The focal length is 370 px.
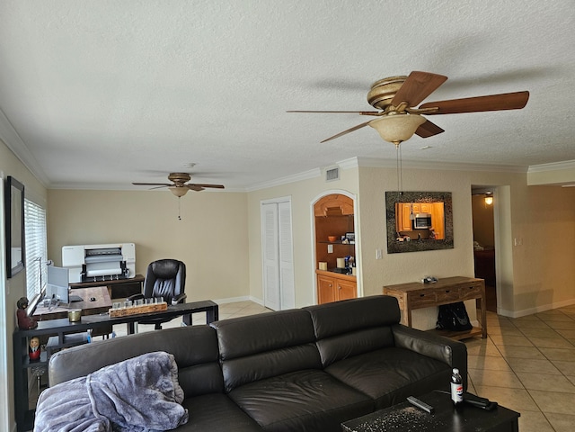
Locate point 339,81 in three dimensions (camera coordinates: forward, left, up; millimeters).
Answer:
(2070, -288, 748)

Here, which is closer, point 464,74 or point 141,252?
point 464,74

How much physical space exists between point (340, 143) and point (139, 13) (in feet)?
8.50

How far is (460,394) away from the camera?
2.14m

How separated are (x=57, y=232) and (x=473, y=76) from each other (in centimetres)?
644

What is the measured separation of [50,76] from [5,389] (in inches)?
86.6

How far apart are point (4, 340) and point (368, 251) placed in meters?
3.67

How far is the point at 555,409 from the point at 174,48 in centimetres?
385

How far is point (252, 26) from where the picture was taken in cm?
148

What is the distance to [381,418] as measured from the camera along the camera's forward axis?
203cm

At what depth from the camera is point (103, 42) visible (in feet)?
5.18

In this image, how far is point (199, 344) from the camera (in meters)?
2.59

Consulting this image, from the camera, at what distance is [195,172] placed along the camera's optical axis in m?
5.42

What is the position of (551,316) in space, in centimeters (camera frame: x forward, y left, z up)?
(578, -410, -156)

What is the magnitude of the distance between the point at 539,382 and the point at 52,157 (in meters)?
5.41

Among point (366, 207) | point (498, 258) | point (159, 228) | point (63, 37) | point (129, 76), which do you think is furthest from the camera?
point (159, 228)

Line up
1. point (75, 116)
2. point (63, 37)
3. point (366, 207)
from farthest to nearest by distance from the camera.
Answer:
1. point (366, 207)
2. point (75, 116)
3. point (63, 37)

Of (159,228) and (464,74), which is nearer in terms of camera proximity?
(464,74)

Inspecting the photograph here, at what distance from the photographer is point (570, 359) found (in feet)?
13.4

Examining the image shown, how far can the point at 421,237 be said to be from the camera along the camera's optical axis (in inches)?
201

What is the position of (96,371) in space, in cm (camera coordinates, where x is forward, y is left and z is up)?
(220, 113, -92)

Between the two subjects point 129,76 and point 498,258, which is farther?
point 498,258

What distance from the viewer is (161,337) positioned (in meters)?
2.49
